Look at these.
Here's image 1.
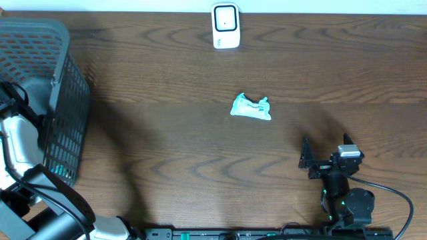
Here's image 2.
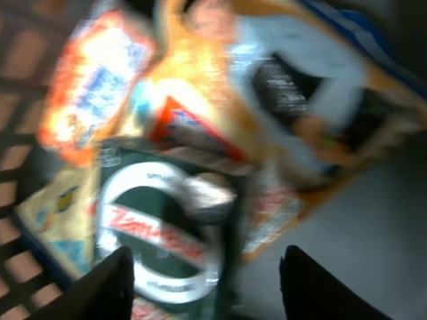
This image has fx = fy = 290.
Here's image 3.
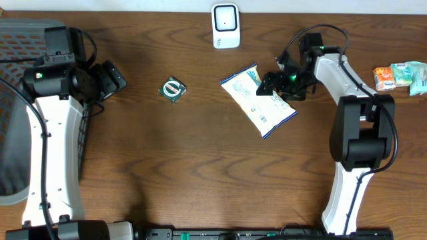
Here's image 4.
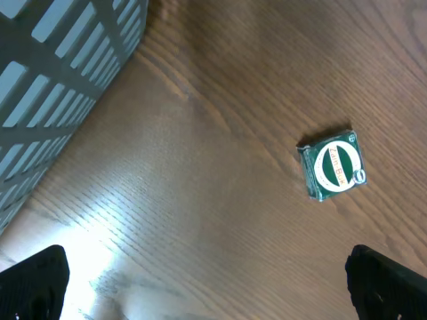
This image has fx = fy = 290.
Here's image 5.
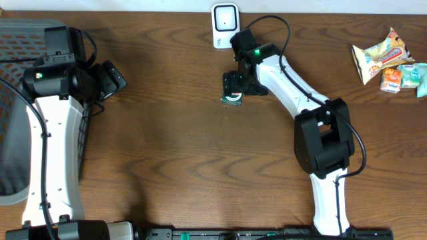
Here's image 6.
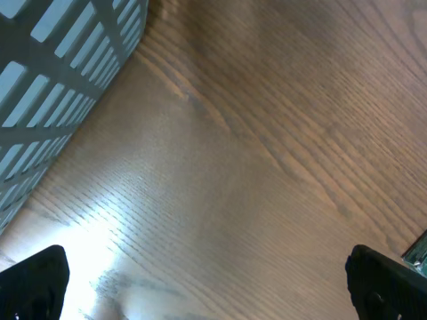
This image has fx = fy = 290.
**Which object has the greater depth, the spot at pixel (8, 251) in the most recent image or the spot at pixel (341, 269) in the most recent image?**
spot at pixel (341, 269) in the most recent image

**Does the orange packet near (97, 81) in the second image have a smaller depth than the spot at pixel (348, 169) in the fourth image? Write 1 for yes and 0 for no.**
1

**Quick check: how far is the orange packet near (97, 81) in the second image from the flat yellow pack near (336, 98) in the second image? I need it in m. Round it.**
0.10

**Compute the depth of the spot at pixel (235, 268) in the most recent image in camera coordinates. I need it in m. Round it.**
0.34

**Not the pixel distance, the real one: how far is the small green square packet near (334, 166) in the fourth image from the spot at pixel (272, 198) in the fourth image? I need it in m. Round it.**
0.08

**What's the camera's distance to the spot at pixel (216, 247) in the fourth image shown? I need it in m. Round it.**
0.33

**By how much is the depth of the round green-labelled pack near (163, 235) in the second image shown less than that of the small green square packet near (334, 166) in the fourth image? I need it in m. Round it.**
0.21

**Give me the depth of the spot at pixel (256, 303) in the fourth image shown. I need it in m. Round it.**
0.34

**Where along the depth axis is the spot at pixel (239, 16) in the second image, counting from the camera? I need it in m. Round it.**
0.10

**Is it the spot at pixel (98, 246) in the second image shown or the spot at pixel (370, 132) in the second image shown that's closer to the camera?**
spot at pixel (370, 132) in the second image shown

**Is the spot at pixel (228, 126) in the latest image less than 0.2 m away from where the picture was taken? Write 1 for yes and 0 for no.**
0

